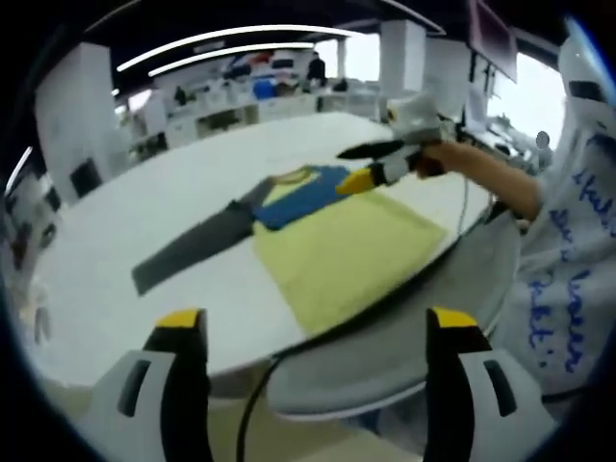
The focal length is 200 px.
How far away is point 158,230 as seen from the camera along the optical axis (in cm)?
42.4

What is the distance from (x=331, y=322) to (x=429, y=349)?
8.41 inches

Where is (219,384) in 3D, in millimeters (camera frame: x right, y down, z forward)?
(-132, 222, 196)

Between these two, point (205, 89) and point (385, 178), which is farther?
point (205, 89)

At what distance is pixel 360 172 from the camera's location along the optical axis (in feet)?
0.78

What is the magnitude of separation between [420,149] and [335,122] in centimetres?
96.0

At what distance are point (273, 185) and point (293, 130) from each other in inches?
21.95

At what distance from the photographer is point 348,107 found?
219.0cm

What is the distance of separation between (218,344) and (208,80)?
7176 mm

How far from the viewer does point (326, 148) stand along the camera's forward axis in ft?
2.48

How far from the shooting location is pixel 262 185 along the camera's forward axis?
55.0 centimetres

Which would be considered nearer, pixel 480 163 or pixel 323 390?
pixel 323 390

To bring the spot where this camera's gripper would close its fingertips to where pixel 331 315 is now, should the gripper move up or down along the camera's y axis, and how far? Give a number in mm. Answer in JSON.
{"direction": "down", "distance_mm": 83}

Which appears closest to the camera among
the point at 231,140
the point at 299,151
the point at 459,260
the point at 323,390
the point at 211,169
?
the point at 323,390

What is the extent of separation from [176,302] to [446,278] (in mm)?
508

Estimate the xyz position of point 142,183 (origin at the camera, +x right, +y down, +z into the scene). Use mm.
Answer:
(-753, -182, 646)

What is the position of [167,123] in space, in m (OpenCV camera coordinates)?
(-1.751, -1.205, 1.744)

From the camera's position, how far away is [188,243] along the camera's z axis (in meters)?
0.39

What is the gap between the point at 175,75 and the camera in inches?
153.06

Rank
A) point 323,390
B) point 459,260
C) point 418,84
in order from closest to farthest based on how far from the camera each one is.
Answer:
point 323,390
point 459,260
point 418,84

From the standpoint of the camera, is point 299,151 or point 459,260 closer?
point 459,260

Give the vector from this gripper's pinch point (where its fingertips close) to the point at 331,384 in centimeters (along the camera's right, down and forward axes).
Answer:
(2.4, 15.5, 8.1)

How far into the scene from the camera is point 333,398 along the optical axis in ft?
0.62

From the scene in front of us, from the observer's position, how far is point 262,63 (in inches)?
182.38

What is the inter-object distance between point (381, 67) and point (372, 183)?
507.3cm

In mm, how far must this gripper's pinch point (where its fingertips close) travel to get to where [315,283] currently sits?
206

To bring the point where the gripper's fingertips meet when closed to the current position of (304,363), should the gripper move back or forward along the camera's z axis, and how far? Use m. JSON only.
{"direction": "forward", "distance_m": 0.109}
